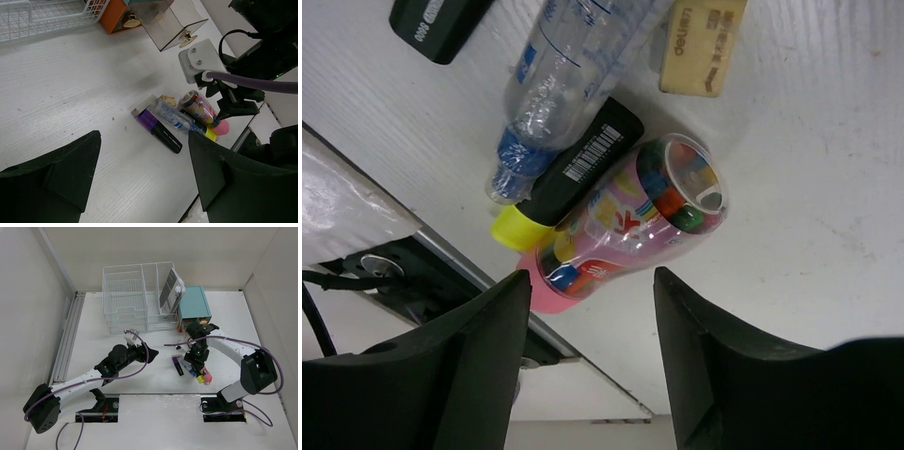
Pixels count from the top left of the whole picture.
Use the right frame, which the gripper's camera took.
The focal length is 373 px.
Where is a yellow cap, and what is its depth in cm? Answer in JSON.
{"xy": [520, 228], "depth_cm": 19.7}
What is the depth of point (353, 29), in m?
0.143
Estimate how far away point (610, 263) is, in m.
0.166
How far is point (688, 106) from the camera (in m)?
0.150
